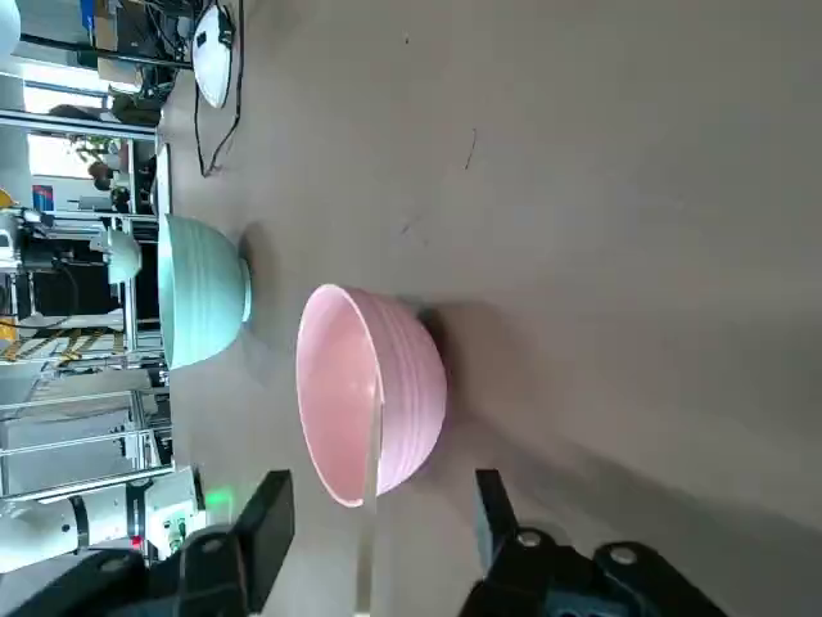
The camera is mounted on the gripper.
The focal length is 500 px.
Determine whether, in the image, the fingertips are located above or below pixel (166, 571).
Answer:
above
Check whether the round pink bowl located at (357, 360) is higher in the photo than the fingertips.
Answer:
yes
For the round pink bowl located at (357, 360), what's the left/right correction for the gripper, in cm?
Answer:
left 2.7 centimetres
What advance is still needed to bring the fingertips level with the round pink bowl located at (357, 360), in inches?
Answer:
6.5 inches
